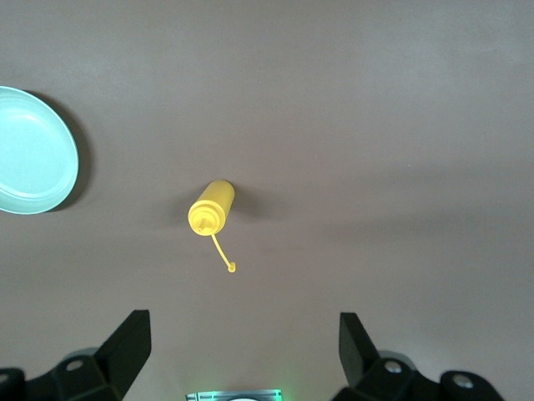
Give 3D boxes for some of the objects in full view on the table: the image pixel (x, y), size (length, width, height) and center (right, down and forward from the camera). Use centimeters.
- yellow squeeze bottle: [208, 215], [9.2, 4.8, 14.9], [-7.0, 2.3, 47.8] cm

